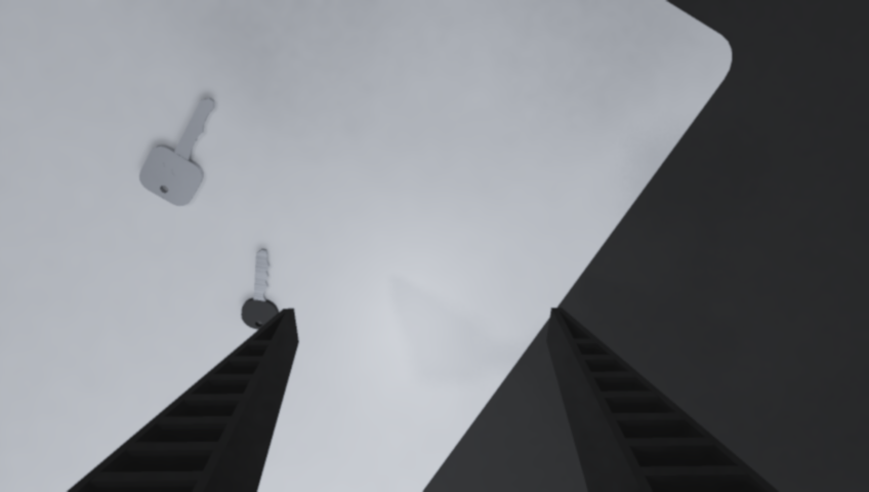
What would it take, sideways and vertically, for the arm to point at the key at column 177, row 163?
4.5 inches left, 1.5 inches up
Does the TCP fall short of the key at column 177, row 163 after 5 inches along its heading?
no
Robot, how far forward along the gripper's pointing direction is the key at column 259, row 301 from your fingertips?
2.9 inches
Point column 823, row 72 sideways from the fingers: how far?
7.0 inches right
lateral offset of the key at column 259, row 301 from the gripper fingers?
3.5 inches left
